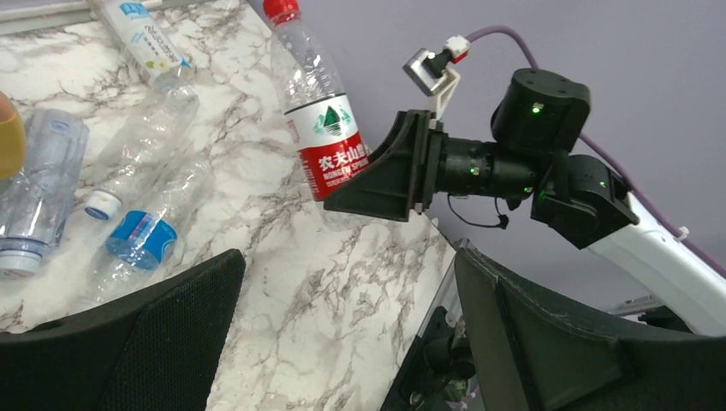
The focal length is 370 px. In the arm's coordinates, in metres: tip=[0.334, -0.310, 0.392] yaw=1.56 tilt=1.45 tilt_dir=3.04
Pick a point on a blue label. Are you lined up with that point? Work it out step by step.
Blue label: pixel (142, 230)
Going straight down, the gripper lands at: (153, 369)
Gap right in the picture ≈ -0.057 m
Gap up in the picture ≈ 0.128 m
Picture right, in the arm's axes = (cos(yaw), sin(yaw)) = (cos(1.56), sin(1.56)) = (0.011, 1.000)
Picture up, in the arm's axes = (-sin(yaw), cos(yaw)) = (-1.000, 0.011)
Move = gap right × picture right + gap up × picture up = -0.057 × (0.011, 1.000) + 0.128 × (-1.000, 0.011) = (-0.129, -0.056) m
New position = tip + move = (0.334, -0.310) + (-0.129, -0.056) = (0.205, -0.366) m
Distance to move = √((-0.129)² + (-0.056)²) = 0.141 m
Lined up (within 0.02 m)? 0.141 ≥ 0.02, so no
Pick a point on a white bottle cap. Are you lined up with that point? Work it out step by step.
White bottle cap: pixel (102, 203)
Going straight down, the gripper lands at: (153, 369)
Gap right in the picture ≈ -0.103 m
Gap up in the picture ≈ 0.157 m
Picture right, in the arm's axes = (cos(yaw), sin(yaw)) = (cos(1.56), sin(1.56)) = (0.011, 1.000)
Picture up, in the arm's axes = (-sin(yaw), cos(yaw)) = (-1.000, 0.011)
Move = gap right × picture right + gap up × picture up = -0.103 × (0.011, 1.000) + 0.157 × (-1.000, 0.011) = (-0.158, -0.101) m
New position = tip + move = (0.334, -0.310) + (-0.158, -0.101) = (0.176, -0.411) m
Distance to move = √((-0.158)² + (-0.101)²) = 0.188 m
Lined up (within 0.02 m)? 0.188 ≥ 0.02, so no
